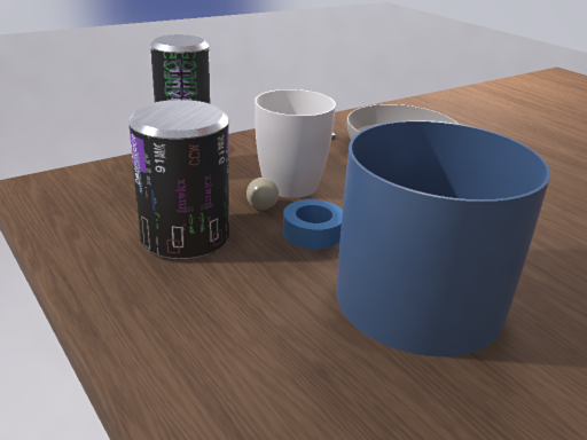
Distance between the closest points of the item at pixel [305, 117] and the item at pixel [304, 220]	35 mm
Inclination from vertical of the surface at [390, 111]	10 deg
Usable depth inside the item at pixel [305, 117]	85 mm
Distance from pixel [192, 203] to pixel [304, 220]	121 mm
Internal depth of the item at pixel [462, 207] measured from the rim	114 mm
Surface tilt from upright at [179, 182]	0 deg
